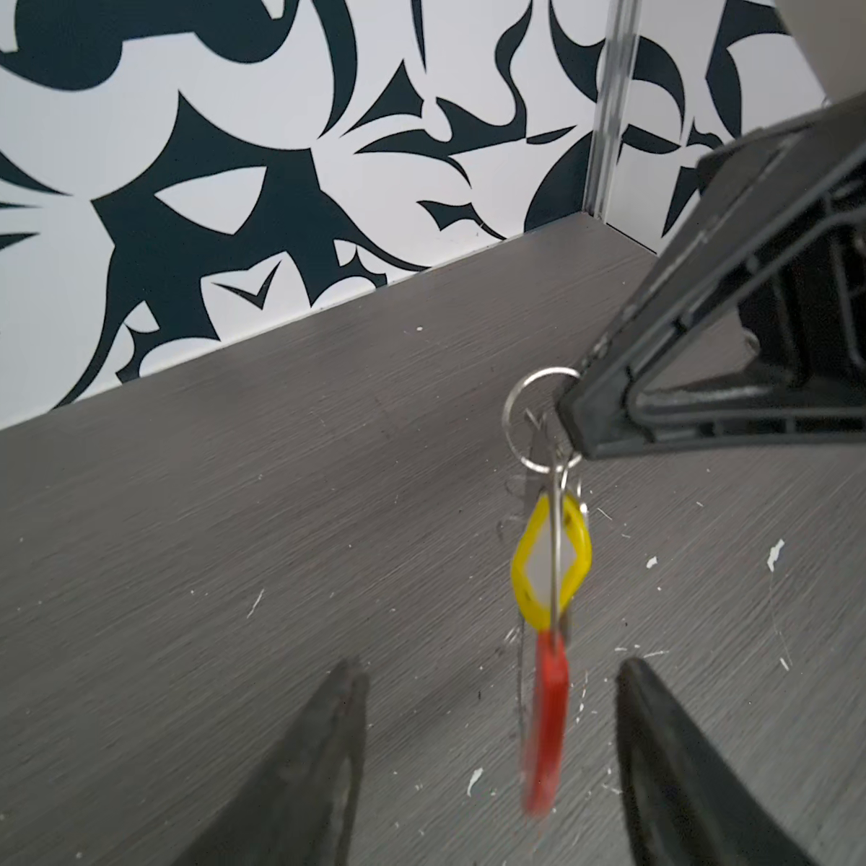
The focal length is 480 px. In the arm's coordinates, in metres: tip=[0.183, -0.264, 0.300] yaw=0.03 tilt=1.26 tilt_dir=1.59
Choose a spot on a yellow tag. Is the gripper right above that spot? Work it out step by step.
Yellow tag: pixel (572, 536)
Spot straight below the gripper: (472, 864)
Error right in the image ~ 0.023 m
Error up in the image ~ 0.034 m
Image right, in the arm's axes = (cos(yaw), sin(yaw)) = (cos(0.03), sin(0.03)) = (1.000, 0.030)
Image up, in the arm's axes = (-sin(yaw), cos(yaw)) = (-0.030, 1.000)
Move = error right * image right + error up * image up = 0.023 * (1.000, 0.030) + 0.034 * (-0.030, 1.000) = (0.022, 0.035) m
Target = tip + move = (0.183, -0.264) + (0.022, 0.035) = (0.205, -0.229) m
Distance to move = sqrt(0.022**2 + 0.035**2) = 0.041 m
Lined up (within 0.02 m)? 0.041 >= 0.02, so no
